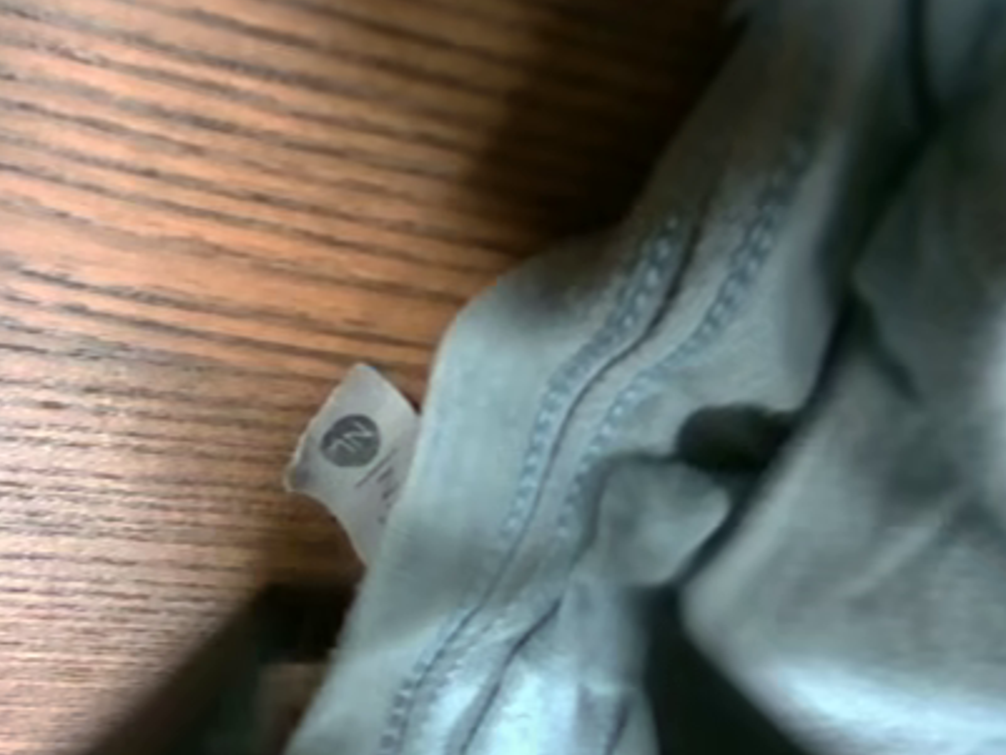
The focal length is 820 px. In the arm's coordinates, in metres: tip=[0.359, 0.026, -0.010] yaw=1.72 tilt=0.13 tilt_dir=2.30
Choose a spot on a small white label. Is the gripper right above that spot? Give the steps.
Small white label: pixel (352, 452)
Spot straight below the gripper: (449, 626)
Error right in the picture ≈ -0.010 m
Error up in the picture ≈ 0.021 m
Picture right, in the arm's axes = (cos(yaw), sin(yaw)) = (cos(1.72), sin(1.72)) = (-0.149, 0.989)
Picture up, in the arm's axes = (-sin(yaw), cos(yaw)) = (-0.989, -0.149)
Move = error right · picture right + error up · picture up = -0.010 · (-0.149, 0.989) + 0.021 · (-0.989, -0.149) = (-0.019, -0.013) m
Target = tip + move = (0.359, 0.026) + (-0.019, -0.013) = (0.340, 0.013) m
Distance to move = √((-0.019)² + (-0.013)²) = 0.023 m
Lined up (within 0.02 m)? 0.023 ≥ 0.02, so no
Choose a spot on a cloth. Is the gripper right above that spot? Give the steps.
Cloth: pixel (844, 410)
Spot straight below the gripper: (449, 626)
Error right in the picture ≈ 0.043 m
Error up in the picture ≈ 0.027 m
Picture right, in the arm's axes = (cos(yaw), sin(yaw)) = (cos(1.72), sin(1.72)) = (-0.149, 0.989)
Picture up, in the arm's axes = (-sin(yaw), cos(yaw)) = (-0.989, -0.149)
Move = error right · picture right + error up · picture up = 0.043 · (-0.149, 0.989) + 0.027 · (-0.989, -0.149) = (-0.033, 0.039) m
Target = tip + move = (0.359, 0.026) + (-0.033, 0.039) = (0.326, 0.065) m
Distance to move = √((-0.033)² + 0.039²) = 0.051 m
Lined up (within 0.02 m)? 0.051 ≥ 0.02, so no
